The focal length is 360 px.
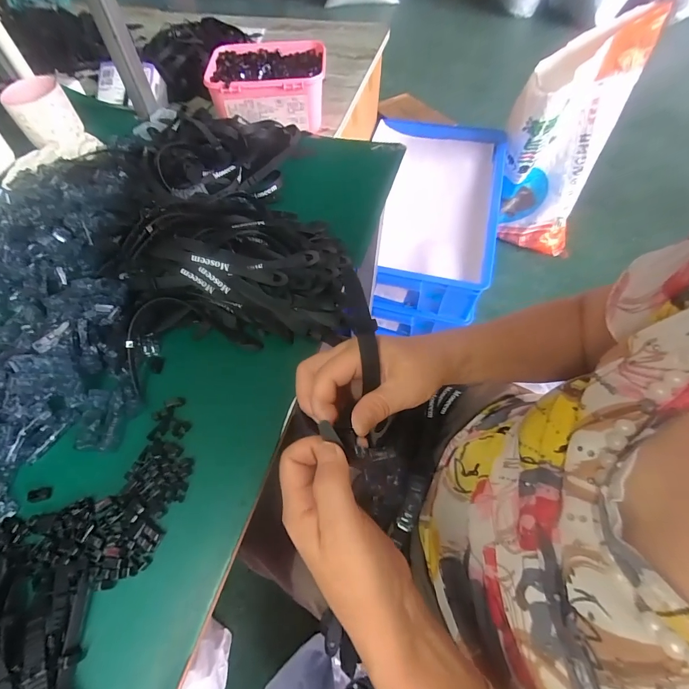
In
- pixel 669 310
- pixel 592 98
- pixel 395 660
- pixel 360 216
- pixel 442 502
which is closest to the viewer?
pixel 395 660

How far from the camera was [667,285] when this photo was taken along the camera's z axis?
0.24 metres

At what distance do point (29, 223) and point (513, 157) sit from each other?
3.981ft

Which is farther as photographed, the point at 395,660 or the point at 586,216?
the point at 586,216

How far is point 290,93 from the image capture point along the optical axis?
0.64m

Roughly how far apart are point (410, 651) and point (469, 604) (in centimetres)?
17.2

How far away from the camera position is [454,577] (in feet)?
1.14

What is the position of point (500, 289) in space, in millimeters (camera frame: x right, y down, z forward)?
(554, -203, 1375)

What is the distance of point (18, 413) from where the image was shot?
1.047 feet

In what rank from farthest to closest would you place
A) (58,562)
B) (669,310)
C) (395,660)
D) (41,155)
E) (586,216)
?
(586,216) → (41,155) → (58,562) → (669,310) → (395,660)

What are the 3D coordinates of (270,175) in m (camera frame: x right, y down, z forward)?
(-0.112, -0.248, 0.525)

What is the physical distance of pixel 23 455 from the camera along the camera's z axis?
1.041 ft

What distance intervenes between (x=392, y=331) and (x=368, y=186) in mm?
628

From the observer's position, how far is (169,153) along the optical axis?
47.6 cm

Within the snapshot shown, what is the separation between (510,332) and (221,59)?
0.75 metres

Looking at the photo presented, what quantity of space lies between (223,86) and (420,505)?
73.8 centimetres

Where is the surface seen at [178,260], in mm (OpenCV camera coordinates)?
(-181, -91, 375)

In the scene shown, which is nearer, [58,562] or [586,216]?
[58,562]

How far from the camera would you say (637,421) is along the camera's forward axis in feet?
0.71

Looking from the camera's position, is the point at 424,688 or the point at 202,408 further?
the point at 202,408

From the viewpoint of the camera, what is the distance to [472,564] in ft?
1.06

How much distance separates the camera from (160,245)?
37.2cm

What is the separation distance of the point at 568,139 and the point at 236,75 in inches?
41.38
